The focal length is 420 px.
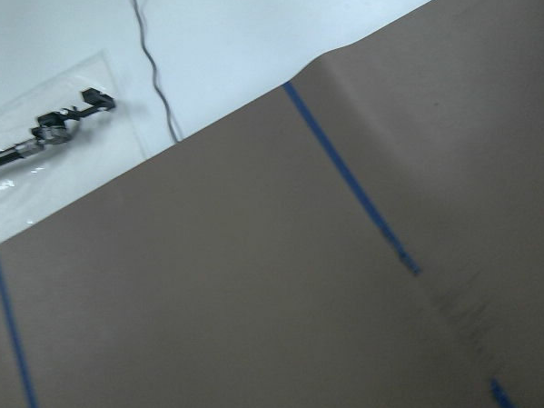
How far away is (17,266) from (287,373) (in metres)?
0.30

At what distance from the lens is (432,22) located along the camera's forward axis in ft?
1.35

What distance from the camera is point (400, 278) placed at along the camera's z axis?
337mm

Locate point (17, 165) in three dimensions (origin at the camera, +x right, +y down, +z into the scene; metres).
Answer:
(-0.341, -0.051, 0.571)

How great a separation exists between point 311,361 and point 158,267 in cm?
16.4

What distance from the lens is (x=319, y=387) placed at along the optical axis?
0.33 m

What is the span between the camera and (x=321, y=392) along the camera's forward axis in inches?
12.82

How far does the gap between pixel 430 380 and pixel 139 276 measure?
26.5 centimetres

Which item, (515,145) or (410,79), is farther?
(410,79)

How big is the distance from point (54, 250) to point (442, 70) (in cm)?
42.1

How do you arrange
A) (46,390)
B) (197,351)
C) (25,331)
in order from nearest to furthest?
(197,351) → (46,390) → (25,331)

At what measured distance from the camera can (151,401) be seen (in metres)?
0.36

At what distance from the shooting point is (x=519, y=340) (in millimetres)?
301

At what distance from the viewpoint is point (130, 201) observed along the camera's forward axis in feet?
1.42

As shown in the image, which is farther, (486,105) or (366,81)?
(366,81)

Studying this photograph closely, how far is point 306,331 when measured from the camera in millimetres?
343

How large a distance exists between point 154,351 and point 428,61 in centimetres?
36.6

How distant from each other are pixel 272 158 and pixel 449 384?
23.7 centimetres

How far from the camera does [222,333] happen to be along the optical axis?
362 mm

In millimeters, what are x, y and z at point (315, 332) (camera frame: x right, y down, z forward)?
(35, 104, 341)

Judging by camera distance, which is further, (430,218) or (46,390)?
(46,390)

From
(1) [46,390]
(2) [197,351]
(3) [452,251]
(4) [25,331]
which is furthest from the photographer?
(4) [25,331]

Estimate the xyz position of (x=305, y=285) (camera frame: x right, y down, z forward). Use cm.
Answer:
(2.8, 6.9, 35.5)
